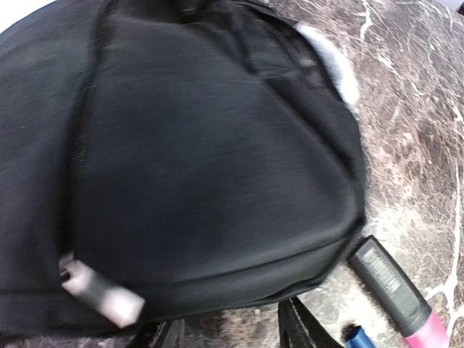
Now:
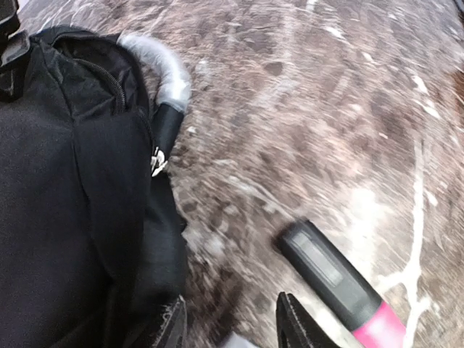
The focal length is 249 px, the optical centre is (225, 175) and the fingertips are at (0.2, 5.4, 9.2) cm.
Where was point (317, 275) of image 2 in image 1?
[381, 285]
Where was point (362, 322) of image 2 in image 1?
[416, 327]
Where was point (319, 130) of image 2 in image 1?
[379, 156]
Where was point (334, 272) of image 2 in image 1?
[394, 282]
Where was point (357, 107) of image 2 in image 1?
[409, 136]
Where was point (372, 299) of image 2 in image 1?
[423, 308]
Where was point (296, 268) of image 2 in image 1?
[361, 279]
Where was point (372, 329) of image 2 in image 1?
[422, 333]
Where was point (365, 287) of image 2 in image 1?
[418, 296]
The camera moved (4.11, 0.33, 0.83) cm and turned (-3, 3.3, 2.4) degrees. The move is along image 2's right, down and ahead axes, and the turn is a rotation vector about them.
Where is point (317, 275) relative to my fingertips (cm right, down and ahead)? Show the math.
Match in image 1: (381, 285)
Lens distortion: too large to triangulate
Depth ≈ 12.0 cm
Right of the camera ≈ 5.0 cm
Down from the camera ≈ 5.4 cm
Offset = (right, down, depth) - fingertips = (5.0, 5.4, 12.0) - (0.2, 5.4, 9.2) = (4.8, 0.0, 2.8) cm
Is that point where the fingertips would close? no
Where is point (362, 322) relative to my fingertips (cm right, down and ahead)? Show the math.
Match in image 1: (416, 327)
Lens distortion: too large to triangulate
Depth ≈ 10.6 cm
Right of the camera ≈ 7.6 cm
Down from the camera ≈ 8.2 cm
Offset = (right, down, depth) - fingertips = (7.6, 8.2, 10.6) - (0.2, 5.4, 9.2) = (7.4, 2.8, 1.4) cm
Is that point where the fingertips would close? no
